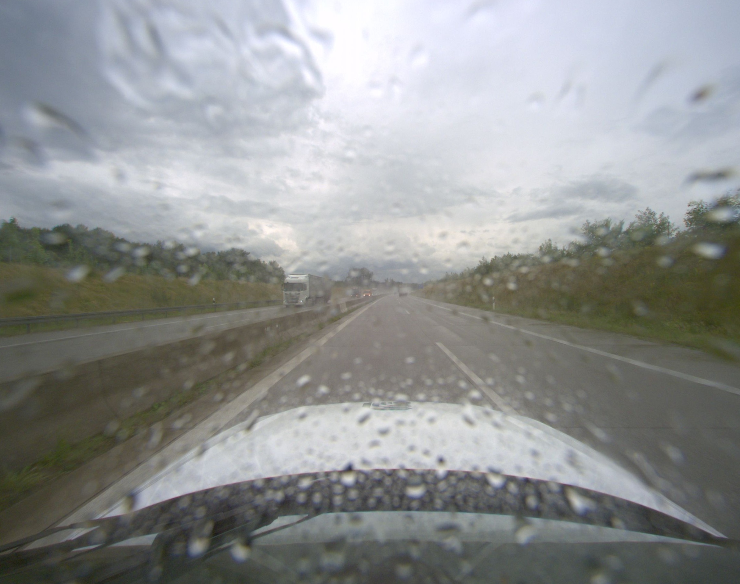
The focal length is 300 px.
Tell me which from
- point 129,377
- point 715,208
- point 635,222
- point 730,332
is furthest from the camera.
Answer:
point 635,222

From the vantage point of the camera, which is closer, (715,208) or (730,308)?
(730,308)

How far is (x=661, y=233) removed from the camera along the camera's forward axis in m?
21.0

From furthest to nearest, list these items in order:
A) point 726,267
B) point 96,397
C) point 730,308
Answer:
point 726,267 → point 730,308 → point 96,397

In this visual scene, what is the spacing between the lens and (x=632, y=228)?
24.1 meters

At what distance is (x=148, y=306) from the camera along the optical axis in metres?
25.0

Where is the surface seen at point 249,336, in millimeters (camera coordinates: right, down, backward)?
(-3150, 1166, -7962)

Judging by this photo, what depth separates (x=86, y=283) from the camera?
77.6 feet

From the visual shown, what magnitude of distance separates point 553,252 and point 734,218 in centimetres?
1899

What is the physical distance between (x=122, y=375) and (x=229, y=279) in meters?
49.9

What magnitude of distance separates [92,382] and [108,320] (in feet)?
73.6

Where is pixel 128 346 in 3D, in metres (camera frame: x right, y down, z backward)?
(-3.28, 0.74, -4.20)

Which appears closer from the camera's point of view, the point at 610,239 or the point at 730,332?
the point at 730,332

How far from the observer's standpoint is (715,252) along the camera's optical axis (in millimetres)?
13796

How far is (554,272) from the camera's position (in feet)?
91.5

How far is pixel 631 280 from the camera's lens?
1672cm

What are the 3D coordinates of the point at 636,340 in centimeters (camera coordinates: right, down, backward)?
(781, 140, -832)

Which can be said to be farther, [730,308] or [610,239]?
[610,239]

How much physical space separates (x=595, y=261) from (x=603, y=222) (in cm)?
507

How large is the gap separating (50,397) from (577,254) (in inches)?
1399

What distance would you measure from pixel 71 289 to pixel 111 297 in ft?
8.28

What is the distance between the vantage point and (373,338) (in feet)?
31.9

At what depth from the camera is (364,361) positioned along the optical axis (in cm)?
651
